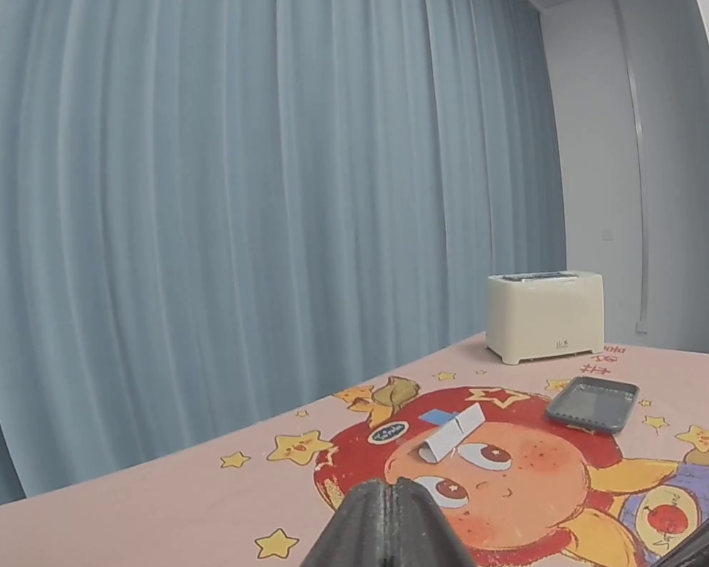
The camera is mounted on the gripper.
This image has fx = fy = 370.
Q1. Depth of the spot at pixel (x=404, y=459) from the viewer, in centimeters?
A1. About 38.8 centimeters

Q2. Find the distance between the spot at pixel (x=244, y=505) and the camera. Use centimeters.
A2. About 32.3 centimeters

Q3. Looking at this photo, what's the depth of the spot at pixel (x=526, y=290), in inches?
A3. About 24.9 inches

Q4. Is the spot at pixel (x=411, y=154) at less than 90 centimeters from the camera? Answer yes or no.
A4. No

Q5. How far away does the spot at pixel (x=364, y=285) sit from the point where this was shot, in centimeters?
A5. About 131.7 centimeters

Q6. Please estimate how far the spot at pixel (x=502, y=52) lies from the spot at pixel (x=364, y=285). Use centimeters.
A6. About 178.5 centimeters

